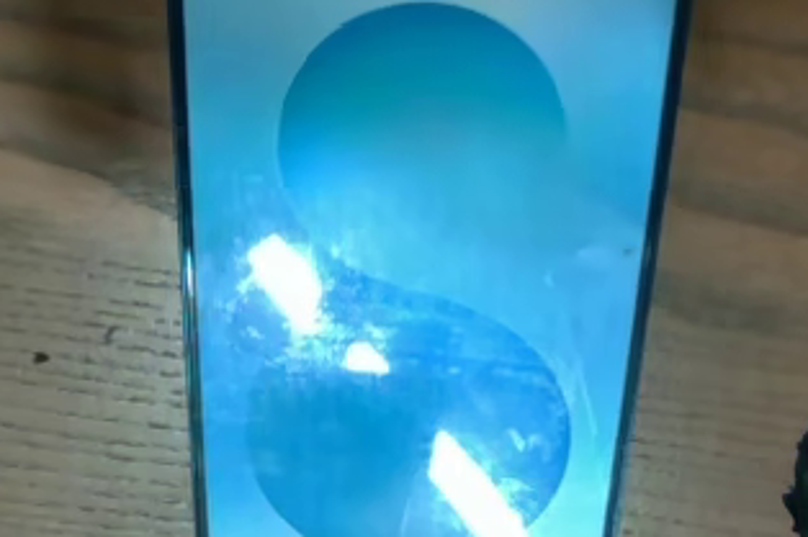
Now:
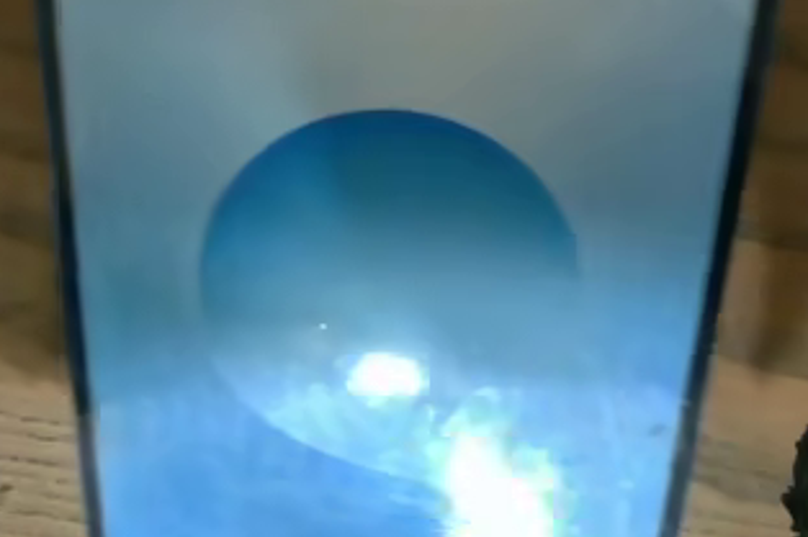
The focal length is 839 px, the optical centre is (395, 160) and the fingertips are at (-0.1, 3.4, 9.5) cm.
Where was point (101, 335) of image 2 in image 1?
[204, 195]
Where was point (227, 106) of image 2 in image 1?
[307, 0]
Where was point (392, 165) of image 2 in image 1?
[428, 46]
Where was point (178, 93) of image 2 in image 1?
out of view
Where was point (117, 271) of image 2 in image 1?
[217, 139]
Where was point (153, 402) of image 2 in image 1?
[242, 249]
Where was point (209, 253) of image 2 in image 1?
[287, 120]
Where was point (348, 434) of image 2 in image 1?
[391, 262]
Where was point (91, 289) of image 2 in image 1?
[197, 157]
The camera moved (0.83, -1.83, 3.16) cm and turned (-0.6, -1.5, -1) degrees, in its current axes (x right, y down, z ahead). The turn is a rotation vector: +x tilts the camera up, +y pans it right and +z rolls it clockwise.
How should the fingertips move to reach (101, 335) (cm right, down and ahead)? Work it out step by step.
In image 1: (204, 195)
Lens distortion: small
With the camera's turn undone = (204, 195) rotated by (0.6, 1.5, 1) degrees = (227, 183)
Parallax in y = 183 − 335 = -152 px
Pixels from centre = 183 − 160 = 23 px
Depth = (focal length × move down − pixels from centre × move ahead) / parallax = (839 × (-1.83) − 23 × 3.16) / (-152) = (-1535.37 − 72.68) / (-152) = -1608.05 / (-152) = 10.6 cm
Right of the camera = (x − centre x) × depth / focal length = (101 − 395) × 10.6 / 839 = -3.7 cm
Down from the camera = (y − centre y) × depth / focal length = (335 − 160) × 10.6 / 839 = 2.2 cm
Offset = (right, down, depth) − fingertips = (-3.7, 2.2, 10.6) − (-0.1, 3.4, 9.5) = (-3.6, -1.2, 1.1) cm
Between the fingers? maybe
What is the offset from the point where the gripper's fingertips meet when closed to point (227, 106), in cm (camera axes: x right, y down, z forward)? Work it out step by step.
In image 1: (307, 0)
Lens distortion: small
With the camera's turn undone = (307, 0) rotated by (0.6, 1.5, 1) degrees = (332, -10)
Parallax in y = -10 − 106 = -116 px
Pixels from centre = -10 − 160 = -170 px
Depth = (focal length × move down − pixels from centre × move ahead) / parallax = (839 × (-1.83) − (-170) × 3.16) / (-116) = (-1535.37 − (-537.2)) / (-116) = -998.17 / (-116) = 8.6 cm
Right of the camera = (x − centre x) × depth / focal length = (227 − 395) × 8.6 / 839 = -1.7 cm
Down from the camera = (y − centre y) × depth / focal length = (106 − 160) × 8.6 / 839 = -0.6 cm
Offset = (right, down, depth) − fingertips = (-1.7, -0.6, 8.6) − (-0.1, 3.4, 9.5) = (-1.6, -4.0, -0.9) cm
Between the fingers? no
